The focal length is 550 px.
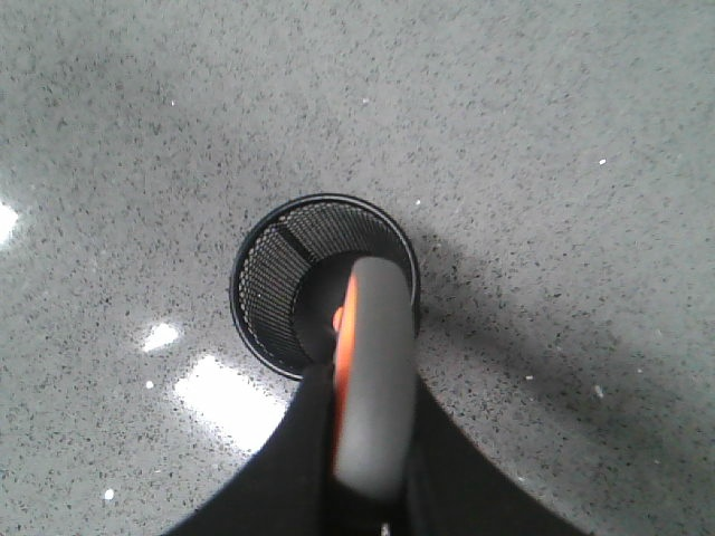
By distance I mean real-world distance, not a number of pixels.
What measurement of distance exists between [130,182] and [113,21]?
13.6 centimetres

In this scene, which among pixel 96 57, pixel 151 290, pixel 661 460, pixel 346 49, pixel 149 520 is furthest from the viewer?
pixel 96 57

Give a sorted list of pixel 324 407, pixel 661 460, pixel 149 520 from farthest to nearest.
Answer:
1. pixel 149 520
2. pixel 661 460
3. pixel 324 407

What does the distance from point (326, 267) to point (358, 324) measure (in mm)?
259

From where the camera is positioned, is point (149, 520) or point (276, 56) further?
point (276, 56)

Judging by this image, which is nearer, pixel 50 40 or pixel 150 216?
pixel 150 216

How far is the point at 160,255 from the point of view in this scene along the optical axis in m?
0.37

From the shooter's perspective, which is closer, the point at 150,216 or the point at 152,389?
the point at 152,389

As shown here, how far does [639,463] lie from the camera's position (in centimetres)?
30.0

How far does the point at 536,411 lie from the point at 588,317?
0.206ft

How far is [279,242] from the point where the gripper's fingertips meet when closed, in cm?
17.3

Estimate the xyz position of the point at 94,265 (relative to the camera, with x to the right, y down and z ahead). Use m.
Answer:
(-0.181, 0.006, 0.374)

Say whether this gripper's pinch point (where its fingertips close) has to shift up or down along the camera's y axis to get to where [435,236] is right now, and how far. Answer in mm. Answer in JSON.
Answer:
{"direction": "up", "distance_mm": 45}

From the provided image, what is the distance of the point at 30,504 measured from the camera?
1.114 feet

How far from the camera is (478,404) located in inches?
12.56

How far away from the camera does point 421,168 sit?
36.0 cm

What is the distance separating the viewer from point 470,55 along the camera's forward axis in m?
0.38

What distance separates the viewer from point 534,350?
32.2cm

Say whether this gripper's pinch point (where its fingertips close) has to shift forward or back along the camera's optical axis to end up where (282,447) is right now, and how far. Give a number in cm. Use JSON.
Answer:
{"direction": "back", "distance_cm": 3.6}

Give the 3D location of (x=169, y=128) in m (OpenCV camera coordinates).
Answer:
(-0.137, -0.091, 0.393)

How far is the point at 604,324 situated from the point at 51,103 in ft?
1.35

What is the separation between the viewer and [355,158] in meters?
0.37

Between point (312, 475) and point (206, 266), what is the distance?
1.003 feet

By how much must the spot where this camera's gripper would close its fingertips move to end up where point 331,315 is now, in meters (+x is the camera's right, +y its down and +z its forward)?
(-0.020, 0.005, 0.223)

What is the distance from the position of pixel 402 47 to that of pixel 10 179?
29.7cm

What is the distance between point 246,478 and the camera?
0.07 metres

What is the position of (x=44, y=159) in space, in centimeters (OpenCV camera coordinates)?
(-23.0, -7.0, 40.0)
